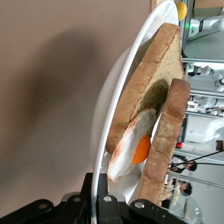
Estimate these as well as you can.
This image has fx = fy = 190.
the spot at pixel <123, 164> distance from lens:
177 mm.
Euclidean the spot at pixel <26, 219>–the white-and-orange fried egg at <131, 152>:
106 mm.
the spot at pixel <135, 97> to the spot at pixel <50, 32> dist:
123 mm.
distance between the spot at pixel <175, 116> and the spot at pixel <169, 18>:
95 mm.
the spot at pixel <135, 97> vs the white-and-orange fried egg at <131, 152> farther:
The white-and-orange fried egg at <131, 152>.
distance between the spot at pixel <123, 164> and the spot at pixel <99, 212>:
78 mm.
